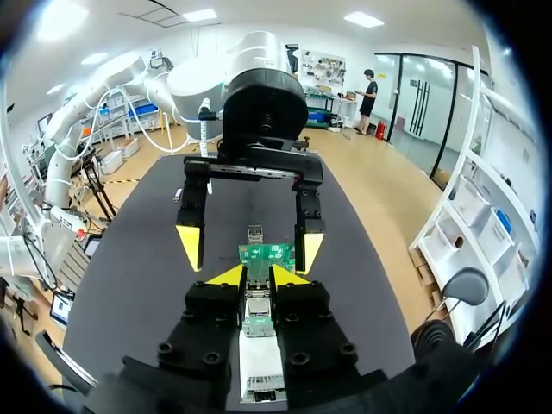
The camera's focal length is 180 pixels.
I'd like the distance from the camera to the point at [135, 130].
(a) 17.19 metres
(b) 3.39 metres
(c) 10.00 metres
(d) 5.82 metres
(b) 3.39 metres
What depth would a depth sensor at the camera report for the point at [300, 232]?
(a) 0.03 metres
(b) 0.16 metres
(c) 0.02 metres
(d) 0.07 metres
(b) 0.16 metres
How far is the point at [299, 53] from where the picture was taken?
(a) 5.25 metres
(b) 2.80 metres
(b) 2.80 metres
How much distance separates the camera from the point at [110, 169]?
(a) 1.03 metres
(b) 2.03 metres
(b) 2.03 metres
